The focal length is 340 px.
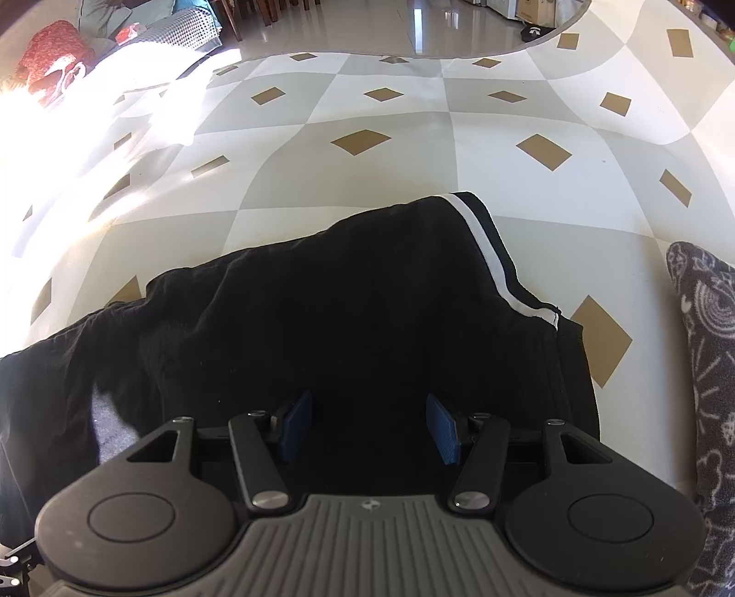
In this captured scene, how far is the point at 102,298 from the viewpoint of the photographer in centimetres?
23.7

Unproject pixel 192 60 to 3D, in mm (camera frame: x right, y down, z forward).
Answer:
(-923, -1347, 1214)

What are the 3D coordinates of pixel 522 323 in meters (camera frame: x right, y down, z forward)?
(0.067, 0.002, 0.141)

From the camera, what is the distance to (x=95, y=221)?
11.79 inches

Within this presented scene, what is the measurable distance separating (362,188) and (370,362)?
16.1 cm

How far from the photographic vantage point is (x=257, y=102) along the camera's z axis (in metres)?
0.409

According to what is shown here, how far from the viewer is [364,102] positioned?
390 millimetres

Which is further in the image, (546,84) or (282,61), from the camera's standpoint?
(282,61)

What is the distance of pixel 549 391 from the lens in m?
0.130

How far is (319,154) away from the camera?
281mm

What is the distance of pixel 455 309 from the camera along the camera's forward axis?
147 mm

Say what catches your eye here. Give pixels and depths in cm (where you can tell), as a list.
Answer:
- grey patterned cloth (708, 368)
- garment (345, 322): 15.0 cm

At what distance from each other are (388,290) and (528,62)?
1.940ft

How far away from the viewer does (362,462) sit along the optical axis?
0.131m

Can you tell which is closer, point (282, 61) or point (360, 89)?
point (360, 89)

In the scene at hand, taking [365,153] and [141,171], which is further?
[141,171]

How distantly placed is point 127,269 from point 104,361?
0.405 ft

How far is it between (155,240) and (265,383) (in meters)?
0.209
